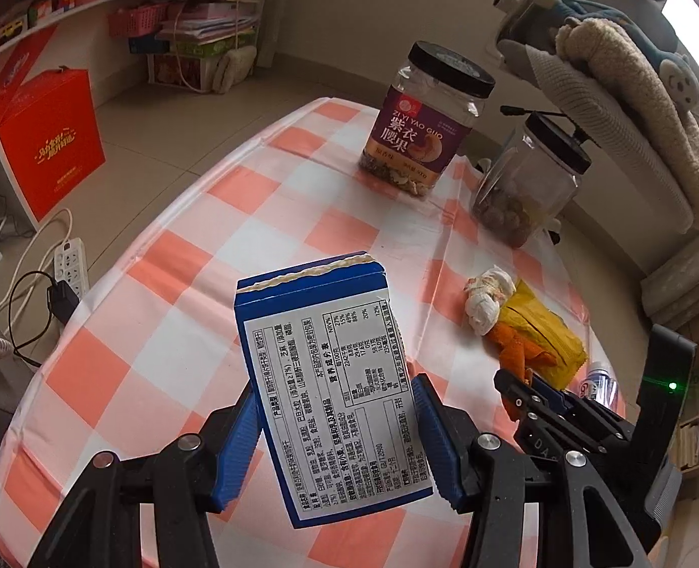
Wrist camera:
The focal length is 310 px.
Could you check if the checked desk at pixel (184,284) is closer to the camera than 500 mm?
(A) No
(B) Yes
B
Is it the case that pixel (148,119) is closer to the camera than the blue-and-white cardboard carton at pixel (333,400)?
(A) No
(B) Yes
A
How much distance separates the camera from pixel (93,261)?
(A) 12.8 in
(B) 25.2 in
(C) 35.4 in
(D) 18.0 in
D
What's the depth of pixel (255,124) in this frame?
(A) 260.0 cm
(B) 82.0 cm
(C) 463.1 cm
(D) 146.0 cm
B
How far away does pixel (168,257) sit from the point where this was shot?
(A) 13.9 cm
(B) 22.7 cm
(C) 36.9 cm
B
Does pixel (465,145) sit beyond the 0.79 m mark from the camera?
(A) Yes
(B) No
A
